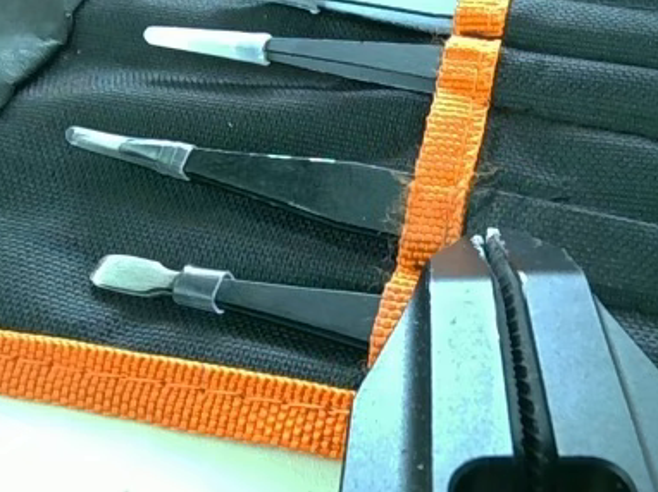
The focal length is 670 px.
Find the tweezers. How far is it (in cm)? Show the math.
Position in the image: (374, 62)
Edge pixels: (192, 52), (436, 68)
Span in the image = sqrt((436 - 192)^2 + (68 - 52)^2) = 245 px
Physical span: about 5.1 cm
Depth = focal length * physical span / span in the image = 670 * 5.1 / 245 = 13.9 cm
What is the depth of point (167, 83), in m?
0.132
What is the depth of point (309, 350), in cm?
10.1
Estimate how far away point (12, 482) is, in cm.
9.9
